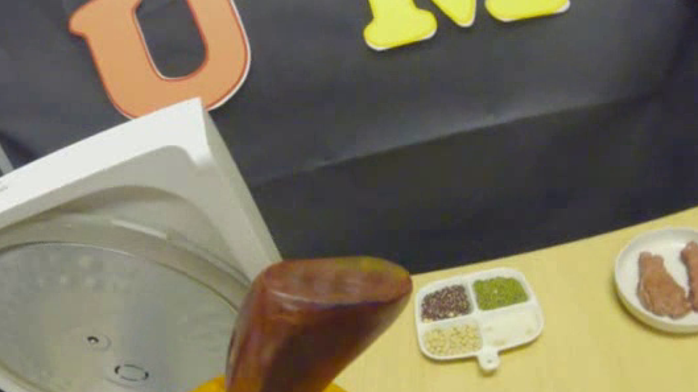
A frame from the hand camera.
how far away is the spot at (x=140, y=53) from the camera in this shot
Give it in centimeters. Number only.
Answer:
61.9
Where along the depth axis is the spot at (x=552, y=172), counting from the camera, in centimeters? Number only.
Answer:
68.2
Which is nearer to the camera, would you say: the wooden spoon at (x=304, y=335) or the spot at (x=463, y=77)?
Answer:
wooden spoon at (x=304, y=335)
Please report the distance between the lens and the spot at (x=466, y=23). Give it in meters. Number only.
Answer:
0.614
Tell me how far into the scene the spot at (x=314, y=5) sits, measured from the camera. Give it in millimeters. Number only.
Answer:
616
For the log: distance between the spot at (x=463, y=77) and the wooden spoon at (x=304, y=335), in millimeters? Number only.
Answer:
650
